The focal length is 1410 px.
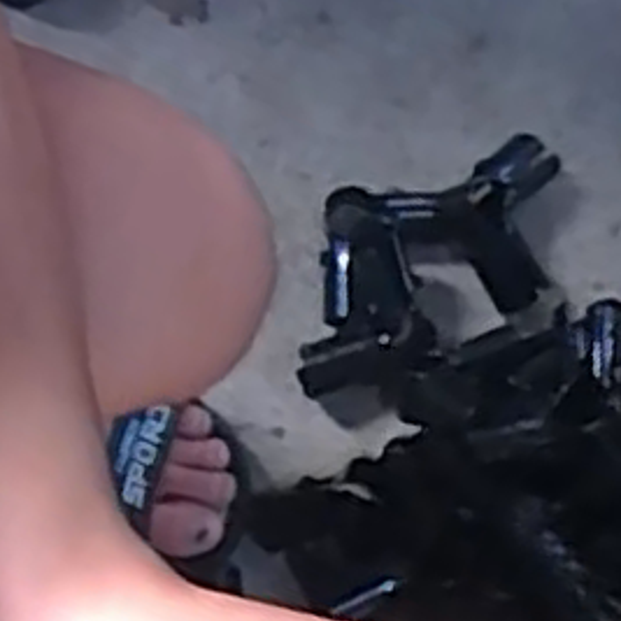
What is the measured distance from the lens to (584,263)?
0.87 m

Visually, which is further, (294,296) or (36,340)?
(294,296)

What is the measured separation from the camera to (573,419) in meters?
0.71

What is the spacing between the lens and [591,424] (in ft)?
2.31

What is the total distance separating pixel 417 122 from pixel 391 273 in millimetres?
118

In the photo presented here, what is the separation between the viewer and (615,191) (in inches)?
34.36

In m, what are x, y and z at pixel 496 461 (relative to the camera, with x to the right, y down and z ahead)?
(0.097, 0.079, 0.739)

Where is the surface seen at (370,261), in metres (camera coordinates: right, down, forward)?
(0.035, -0.029, 0.824)

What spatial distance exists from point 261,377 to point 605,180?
9.71 inches

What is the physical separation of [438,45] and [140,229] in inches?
20.58

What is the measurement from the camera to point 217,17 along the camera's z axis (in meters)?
0.89

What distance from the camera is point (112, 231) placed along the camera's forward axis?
41.1cm

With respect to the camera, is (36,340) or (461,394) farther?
(461,394)

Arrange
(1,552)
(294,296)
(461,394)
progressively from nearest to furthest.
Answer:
(1,552) → (461,394) → (294,296)

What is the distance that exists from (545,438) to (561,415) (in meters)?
0.01

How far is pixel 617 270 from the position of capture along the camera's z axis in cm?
86.9

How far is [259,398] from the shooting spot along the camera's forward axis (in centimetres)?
83.5

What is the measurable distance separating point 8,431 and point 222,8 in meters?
0.61

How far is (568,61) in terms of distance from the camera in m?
0.90

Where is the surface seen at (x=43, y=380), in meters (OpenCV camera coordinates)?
(-0.062, 0.016, 0.328)

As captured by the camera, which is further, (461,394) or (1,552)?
(461,394)

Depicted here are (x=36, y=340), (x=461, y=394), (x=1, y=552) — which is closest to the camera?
(x=1, y=552)

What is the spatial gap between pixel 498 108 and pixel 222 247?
476mm
